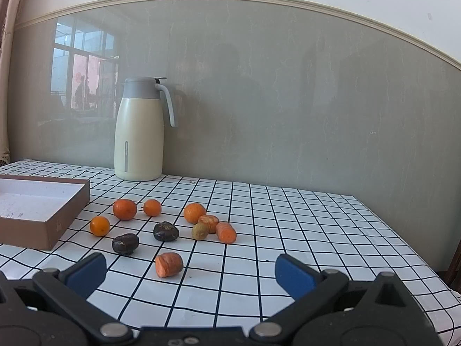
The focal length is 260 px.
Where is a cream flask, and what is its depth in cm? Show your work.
Pixel: (138, 134)
Edge pixels: (115, 126), (163, 131)
Size in the image = √((163 − 115)² + (131 − 126)²) = 48 px
Physical size ≈ 12.9 cm
Depth = focal length × physical size / size in the image = 260 × 12.9 / 48 = 69.9 cm
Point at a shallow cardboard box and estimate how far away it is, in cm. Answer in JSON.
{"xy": [58, 225], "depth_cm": 36.2}
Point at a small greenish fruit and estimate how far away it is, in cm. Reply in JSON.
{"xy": [199, 231], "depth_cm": 40.6}
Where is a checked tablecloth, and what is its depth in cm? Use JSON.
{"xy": [268, 221], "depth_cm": 50.0}
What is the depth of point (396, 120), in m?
0.610
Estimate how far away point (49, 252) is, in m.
0.330
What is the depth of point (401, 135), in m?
0.618
